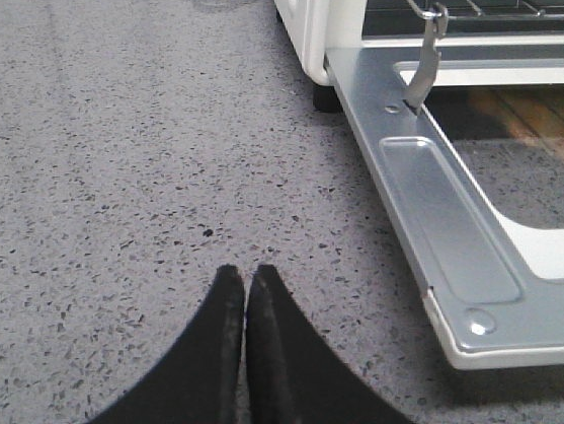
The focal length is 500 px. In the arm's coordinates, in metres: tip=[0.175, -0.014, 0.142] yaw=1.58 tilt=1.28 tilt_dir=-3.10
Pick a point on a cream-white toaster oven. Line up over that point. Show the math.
Cream-white toaster oven: at (436, 36)
Going straight down, the gripper lands at: (259, 400)
Offset right in the picture ≈ 0.072 m
Offset up in the picture ≈ 0.100 m
Picture right, in the arm's axes = (cos(yaw), sin(yaw)) = (cos(1.58), sin(1.58)) = (-0.009, 1.000)
Picture up, in the arm's axes = (-sin(yaw), cos(yaw)) = (-1.000, -0.009)
Move = offset right * picture right + offset up * picture up = 0.072 * (-0.009, 1.000) + 0.100 * (-1.000, -0.009) = (-0.101, 0.071) m
Target = tip + move = (0.175, -0.014) + (-0.101, 0.071) = (0.074, 0.057) m
Length of the move = sqrt((-0.101)^2 + 0.071^2) = 0.123 m
Lined up already (within 0.02 m)? 0.123 >= 0.02, so no
